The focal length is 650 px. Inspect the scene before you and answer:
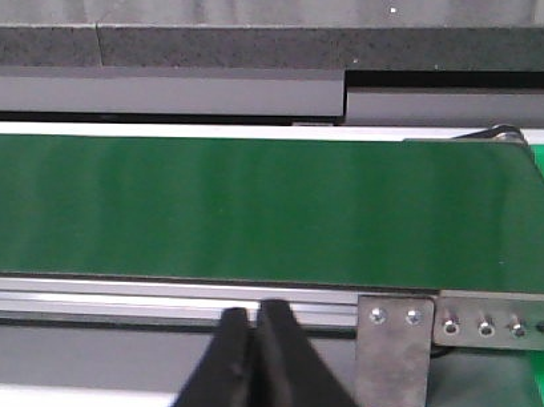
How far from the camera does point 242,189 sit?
0.373 metres

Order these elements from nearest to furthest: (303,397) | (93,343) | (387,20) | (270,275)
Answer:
(303,397)
(270,275)
(93,343)
(387,20)

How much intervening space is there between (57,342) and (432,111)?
0.393m

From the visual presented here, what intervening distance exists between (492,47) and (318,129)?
16.4cm

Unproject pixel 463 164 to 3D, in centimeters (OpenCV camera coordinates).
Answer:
(11.4, -2.4, 39.4)

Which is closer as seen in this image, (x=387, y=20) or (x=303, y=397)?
(x=303, y=397)

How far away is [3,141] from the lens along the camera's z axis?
42.8 centimetres

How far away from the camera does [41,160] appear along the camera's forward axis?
15.96 inches

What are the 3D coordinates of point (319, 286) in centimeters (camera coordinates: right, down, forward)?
(2.2, 3.7, 29.9)

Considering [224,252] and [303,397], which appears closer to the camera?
[303,397]

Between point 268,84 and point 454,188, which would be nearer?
point 454,188

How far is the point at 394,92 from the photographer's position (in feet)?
1.972

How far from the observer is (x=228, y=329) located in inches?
4.01

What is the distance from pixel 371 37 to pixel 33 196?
1.052 ft

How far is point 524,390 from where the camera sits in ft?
1.109

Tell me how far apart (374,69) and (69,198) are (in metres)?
0.311

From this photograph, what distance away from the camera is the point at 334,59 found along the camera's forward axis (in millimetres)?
569

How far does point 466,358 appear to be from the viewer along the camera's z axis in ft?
1.171

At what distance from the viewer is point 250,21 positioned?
574 millimetres

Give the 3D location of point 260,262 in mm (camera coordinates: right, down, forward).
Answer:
(-6, 28, 313)

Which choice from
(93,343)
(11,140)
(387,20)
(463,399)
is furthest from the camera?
(387,20)

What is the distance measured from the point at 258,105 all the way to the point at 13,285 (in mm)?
350

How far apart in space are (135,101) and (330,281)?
38.2 cm
